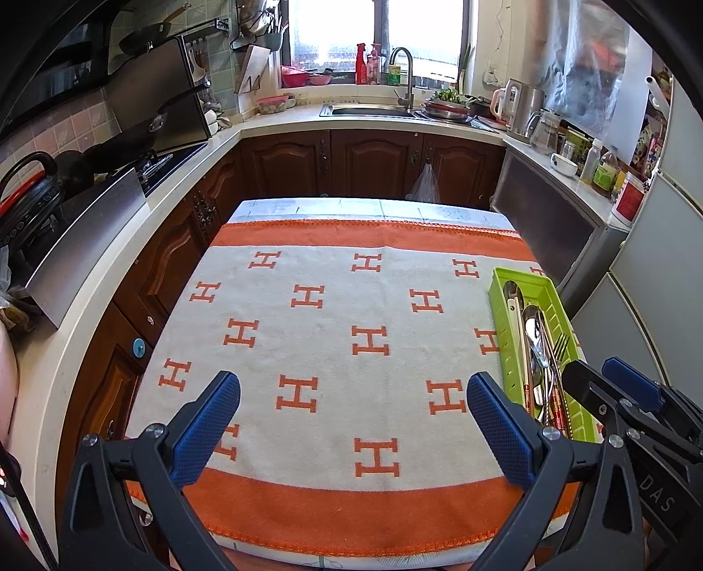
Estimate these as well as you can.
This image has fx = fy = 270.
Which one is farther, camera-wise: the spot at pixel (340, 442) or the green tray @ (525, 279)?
the green tray @ (525, 279)
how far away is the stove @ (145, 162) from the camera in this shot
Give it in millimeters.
Roughly 587 millimeters.
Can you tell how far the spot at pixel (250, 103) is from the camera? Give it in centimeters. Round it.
Roughly 97 centimeters.
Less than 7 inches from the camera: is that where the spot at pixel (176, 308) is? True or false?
false
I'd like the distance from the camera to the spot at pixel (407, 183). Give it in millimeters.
Around 1050 millimeters.
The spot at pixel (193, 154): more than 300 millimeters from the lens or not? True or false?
true
